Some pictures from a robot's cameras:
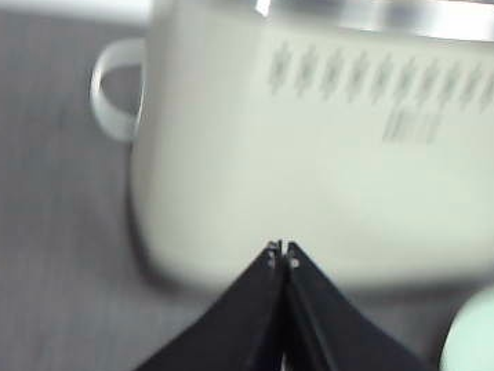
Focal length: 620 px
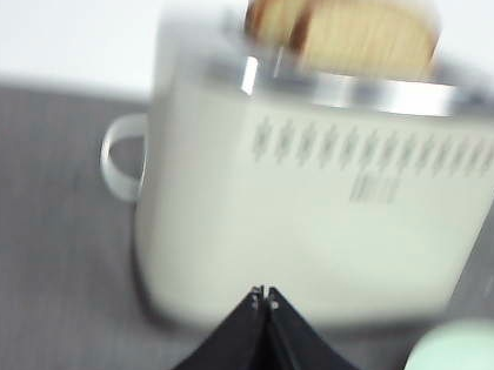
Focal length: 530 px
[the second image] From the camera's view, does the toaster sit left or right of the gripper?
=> right
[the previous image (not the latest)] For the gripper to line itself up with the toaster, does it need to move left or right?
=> right
